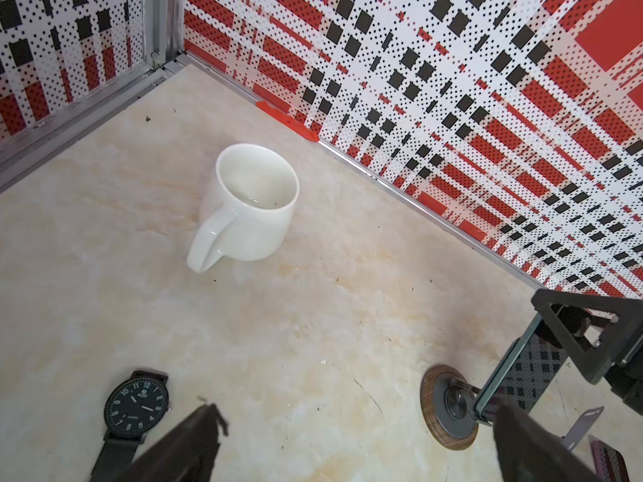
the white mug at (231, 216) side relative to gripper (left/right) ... Left
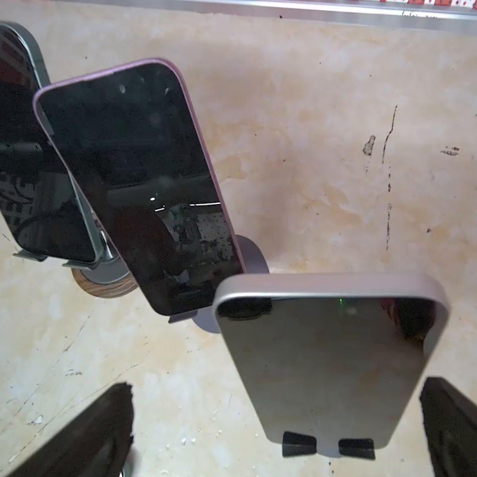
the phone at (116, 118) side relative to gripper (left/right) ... Left
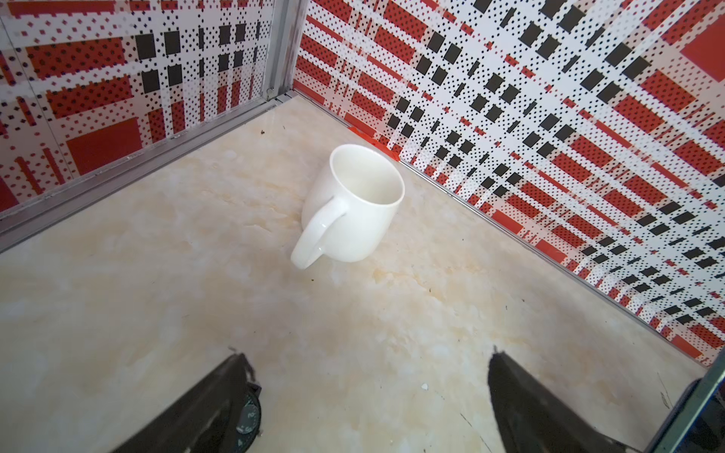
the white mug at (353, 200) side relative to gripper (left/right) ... Left
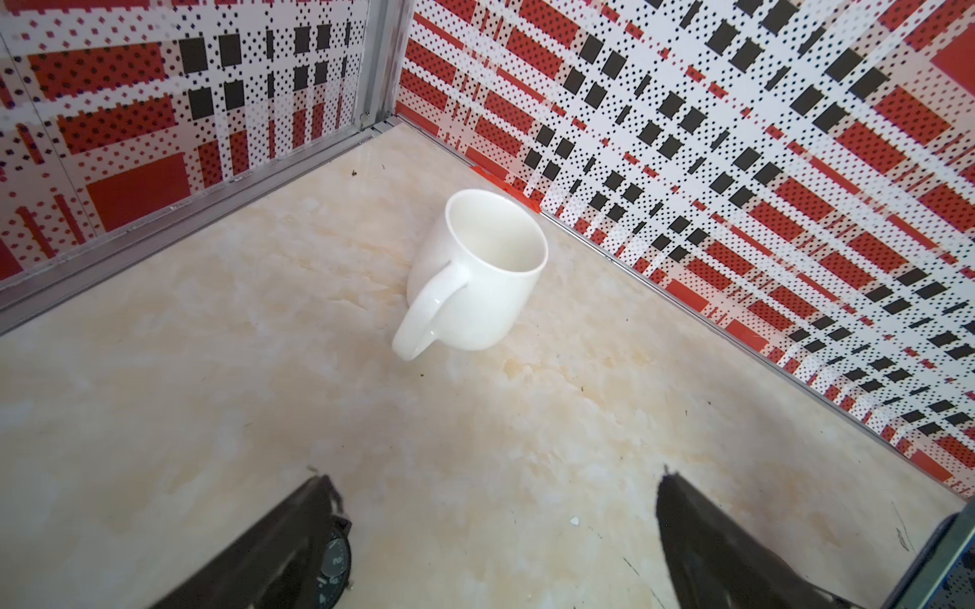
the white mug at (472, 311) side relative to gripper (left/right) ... Left
